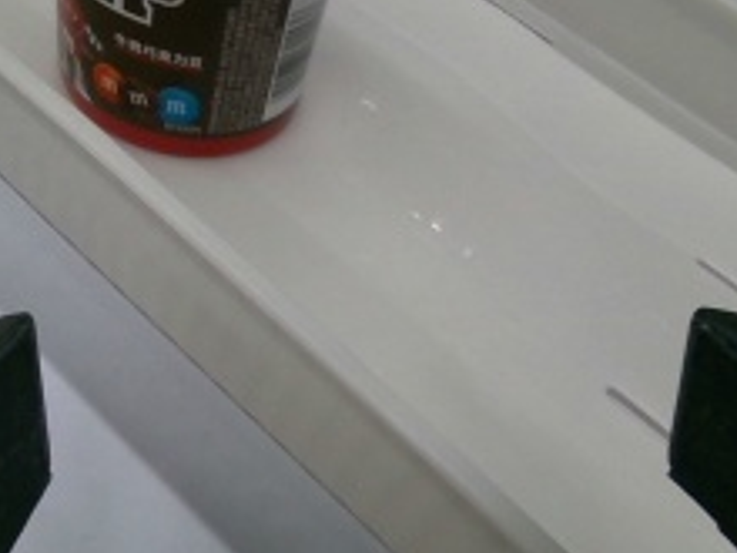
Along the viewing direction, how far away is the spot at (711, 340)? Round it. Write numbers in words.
Four inches.
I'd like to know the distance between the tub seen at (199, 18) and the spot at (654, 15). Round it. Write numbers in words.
Seven inches.
